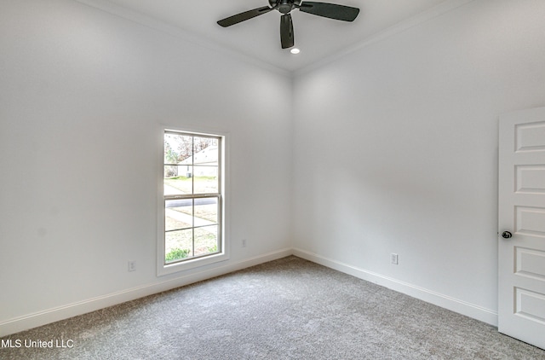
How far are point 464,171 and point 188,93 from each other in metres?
3.14

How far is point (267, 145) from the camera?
13.3 ft

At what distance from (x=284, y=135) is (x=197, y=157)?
1.53 m

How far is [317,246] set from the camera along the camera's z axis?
13.2 ft

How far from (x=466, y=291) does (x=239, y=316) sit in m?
2.21

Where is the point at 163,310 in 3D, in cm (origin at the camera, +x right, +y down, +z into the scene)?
(-109, 130, 262)

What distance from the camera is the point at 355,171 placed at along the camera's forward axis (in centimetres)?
350

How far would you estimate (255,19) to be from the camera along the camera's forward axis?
113 inches

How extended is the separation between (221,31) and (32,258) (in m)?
3.01

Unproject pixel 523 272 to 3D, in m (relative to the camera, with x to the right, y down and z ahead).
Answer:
(2.07, 0.76, 2.15)

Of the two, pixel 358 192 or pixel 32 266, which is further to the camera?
pixel 358 192

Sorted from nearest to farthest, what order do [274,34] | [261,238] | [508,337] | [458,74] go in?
[508,337] < [458,74] < [274,34] < [261,238]

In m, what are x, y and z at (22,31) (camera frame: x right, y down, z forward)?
(-2.16, -1.28, 2.26)

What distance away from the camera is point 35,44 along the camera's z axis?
2311mm

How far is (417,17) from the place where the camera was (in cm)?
282

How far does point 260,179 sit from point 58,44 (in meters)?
2.69

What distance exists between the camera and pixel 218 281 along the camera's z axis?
3336 mm

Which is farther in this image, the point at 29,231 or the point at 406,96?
the point at 406,96

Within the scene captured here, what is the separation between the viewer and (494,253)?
7.80 feet

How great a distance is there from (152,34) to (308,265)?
3.61 m

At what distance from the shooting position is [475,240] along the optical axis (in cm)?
249

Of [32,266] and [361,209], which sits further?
[361,209]

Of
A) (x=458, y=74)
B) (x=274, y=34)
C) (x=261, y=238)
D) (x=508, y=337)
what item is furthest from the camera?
(x=261, y=238)
